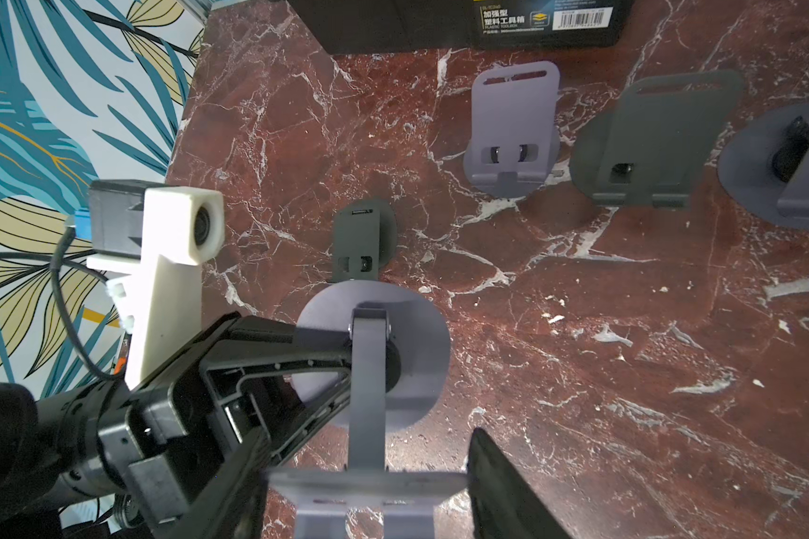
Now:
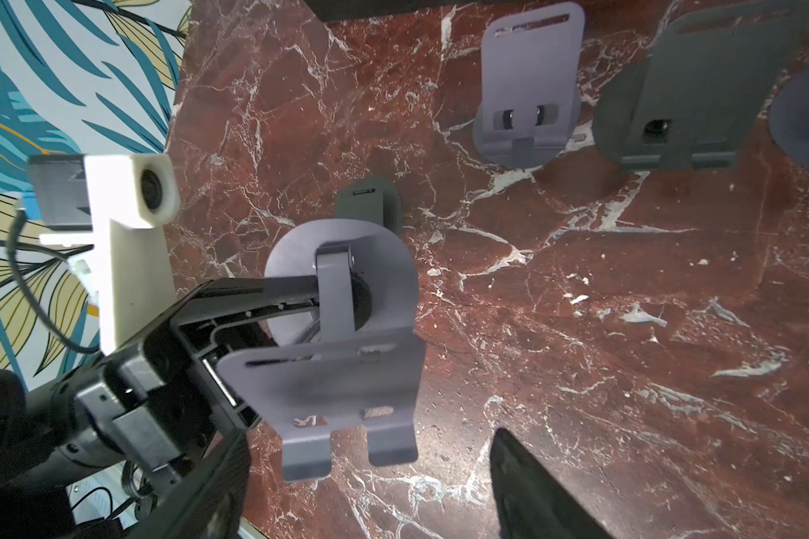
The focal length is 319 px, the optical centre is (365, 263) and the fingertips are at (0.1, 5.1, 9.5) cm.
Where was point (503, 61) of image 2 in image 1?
[489, 106]
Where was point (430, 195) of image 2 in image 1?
[423, 218]
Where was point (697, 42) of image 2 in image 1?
[654, 102]
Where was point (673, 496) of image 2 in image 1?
[638, 503]
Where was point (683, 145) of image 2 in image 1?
[645, 186]
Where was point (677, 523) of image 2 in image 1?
[641, 529]
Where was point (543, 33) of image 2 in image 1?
[524, 85]
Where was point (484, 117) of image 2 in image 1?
[474, 151]
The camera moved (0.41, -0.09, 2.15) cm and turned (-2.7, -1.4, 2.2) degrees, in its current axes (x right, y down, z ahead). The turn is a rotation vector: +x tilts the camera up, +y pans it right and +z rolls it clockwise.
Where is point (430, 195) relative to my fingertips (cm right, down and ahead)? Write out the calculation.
Same point in image 1: (423, 218)
Lens distortion: small
With the camera's turn undone = (423, 218) rotated by (2.7, 1.4, -2.2) degrees = (429, 200)
Parallax in y = 200 - 195 = 5 px, too small to triangulate
Depth by eye ~ 31.8 cm
Right of the camera ~ 6.5 cm
Down from the camera ~ -6.4 cm
From the fingertips = (right, down, depth) - fingertips = (6.5, -6.4, 31.8) - (0.1, 5.1, 9.5) = (6.4, -11.5, 22.3) cm
Between the fingers? no
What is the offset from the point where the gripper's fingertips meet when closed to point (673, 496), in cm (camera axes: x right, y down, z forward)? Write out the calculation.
Same point in image 1: (638, 503)
Lens distortion: small
With the camera's turn undone = (638, 503) rotated by (2.7, 1.4, -2.2) degrees = (651, 475)
Parallax in x = 651 - 673 = -22 px
Pixels from centre = 651 - 365 = 286 px
Depth = (focal length * move right - pixels from centre * move ahead) / parallax = (319 * 0.41 - 286 * 2.15) / (-22) = (130.79 - 614.9) / (-22) = -484.11 / (-22) = 22.0 cm
Right of the camera ~ 21.4 cm
Down from the camera ~ 15.0 cm
From the fingertips = (right, down, depth) - fingertips = (21.4, 15.0, 22.0) - (0.1, 5.1, 9.5) = (21.3, 9.9, 12.5) cm
Between the fingers? no
